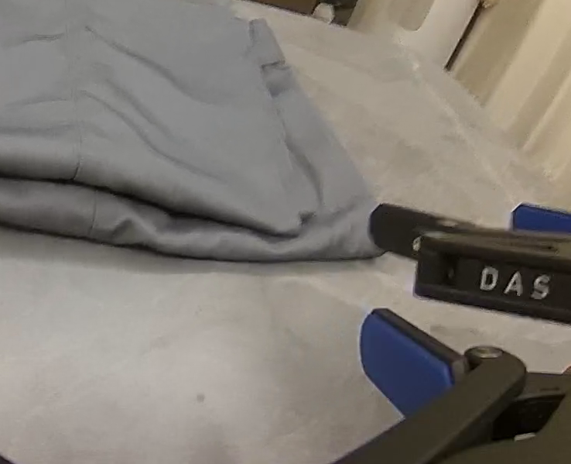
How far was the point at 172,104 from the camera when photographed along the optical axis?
0.360m

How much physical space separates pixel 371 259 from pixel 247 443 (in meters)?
0.180

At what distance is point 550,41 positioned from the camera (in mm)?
1759

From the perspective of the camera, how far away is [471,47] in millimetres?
2013

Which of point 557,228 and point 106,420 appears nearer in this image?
point 106,420

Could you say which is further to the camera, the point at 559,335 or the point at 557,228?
the point at 559,335

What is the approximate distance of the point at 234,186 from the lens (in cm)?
33.9

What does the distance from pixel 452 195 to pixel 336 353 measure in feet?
0.811

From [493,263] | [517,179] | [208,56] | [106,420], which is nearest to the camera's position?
[493,263]

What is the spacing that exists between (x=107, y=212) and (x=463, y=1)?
1.869 m

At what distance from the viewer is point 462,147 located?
0.607 metres

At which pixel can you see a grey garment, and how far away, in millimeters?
(86, 112), 299 millimeters

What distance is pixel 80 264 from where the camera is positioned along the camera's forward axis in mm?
273

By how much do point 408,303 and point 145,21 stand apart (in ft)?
0.924

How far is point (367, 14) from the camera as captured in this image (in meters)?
1.927

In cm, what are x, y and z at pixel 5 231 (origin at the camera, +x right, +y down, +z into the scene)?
(-13.7, 0.1, 26.4)

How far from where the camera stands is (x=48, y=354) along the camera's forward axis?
22.8 centimetres

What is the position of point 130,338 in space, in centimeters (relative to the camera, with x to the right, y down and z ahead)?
(-6.9, 4.9, 25.5)
